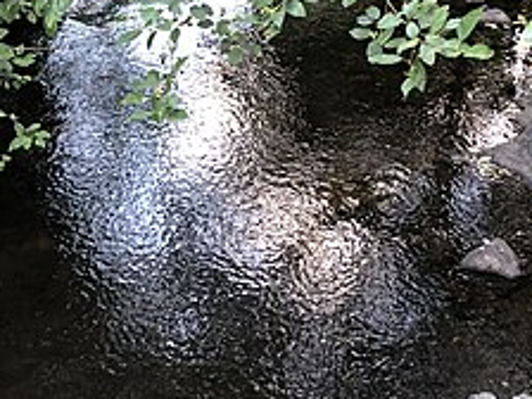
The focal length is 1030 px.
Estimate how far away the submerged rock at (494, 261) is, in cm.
559.0
